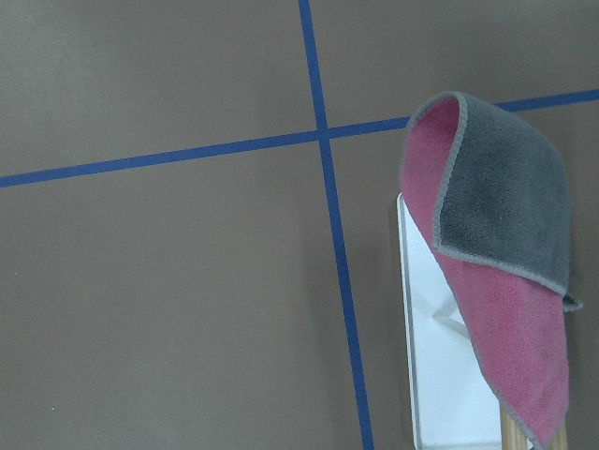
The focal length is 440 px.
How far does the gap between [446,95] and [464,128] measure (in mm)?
29

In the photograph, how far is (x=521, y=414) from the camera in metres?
0.267

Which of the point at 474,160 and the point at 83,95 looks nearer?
the point at 474,160

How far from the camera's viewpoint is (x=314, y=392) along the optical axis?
0.402m

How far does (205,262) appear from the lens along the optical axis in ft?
1.338

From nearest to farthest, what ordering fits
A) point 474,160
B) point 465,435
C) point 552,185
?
point 474,160 → point 552,185 → point 465,435

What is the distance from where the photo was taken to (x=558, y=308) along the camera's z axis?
0.970 ft

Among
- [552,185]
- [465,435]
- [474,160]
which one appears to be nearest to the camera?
[474,160]

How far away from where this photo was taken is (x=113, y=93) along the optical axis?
0.414m

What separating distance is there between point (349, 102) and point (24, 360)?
1.282ft

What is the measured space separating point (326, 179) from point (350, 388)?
194 millimetres

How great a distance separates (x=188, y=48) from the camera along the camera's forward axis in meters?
0.413

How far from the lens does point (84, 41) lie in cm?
41.7

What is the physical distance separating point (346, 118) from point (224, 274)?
18.5cm

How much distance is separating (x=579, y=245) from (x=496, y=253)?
19.6cm

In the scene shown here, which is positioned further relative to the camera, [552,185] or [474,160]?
[552,185]

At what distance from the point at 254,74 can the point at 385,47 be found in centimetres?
12.6

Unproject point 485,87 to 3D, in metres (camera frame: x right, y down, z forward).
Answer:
(0.173, -0.130, 0.406)

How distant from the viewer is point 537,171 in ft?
0.895

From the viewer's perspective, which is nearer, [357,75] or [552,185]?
[552,185]

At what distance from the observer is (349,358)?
0.402 metres

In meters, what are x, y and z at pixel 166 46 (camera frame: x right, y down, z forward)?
(-0.127, -0.172, 0.414)

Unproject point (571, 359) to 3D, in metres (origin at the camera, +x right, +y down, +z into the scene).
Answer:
(0.249, 0.121, 0.397)
